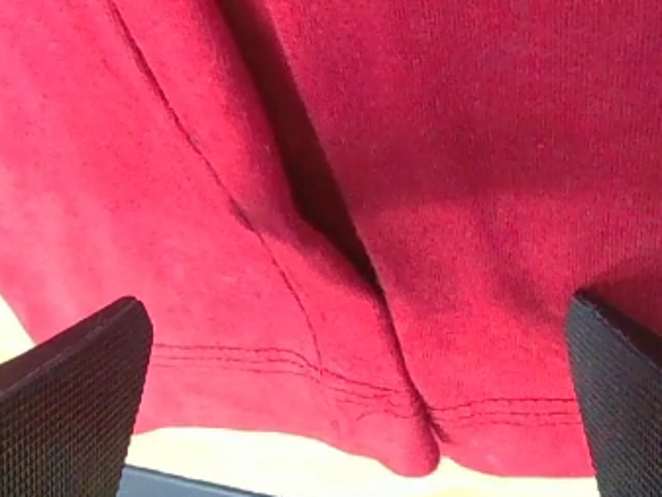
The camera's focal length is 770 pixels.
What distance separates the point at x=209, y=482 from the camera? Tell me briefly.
29.0cm.
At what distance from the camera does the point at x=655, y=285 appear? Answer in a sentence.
The camera is 13.4cm from the point at x=655, y=285.
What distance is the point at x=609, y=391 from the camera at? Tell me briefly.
Roughly 12.3cm from the viewpoint.
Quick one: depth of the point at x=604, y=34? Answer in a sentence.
Its depth is about 10.7cm.
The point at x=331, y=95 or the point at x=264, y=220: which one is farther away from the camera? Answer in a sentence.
The point at x=264, y=220, it's more distant.
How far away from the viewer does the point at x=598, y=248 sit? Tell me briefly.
Somewhere near 13.3cm.
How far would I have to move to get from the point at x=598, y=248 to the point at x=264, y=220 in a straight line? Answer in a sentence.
It comes to 6.4cm.
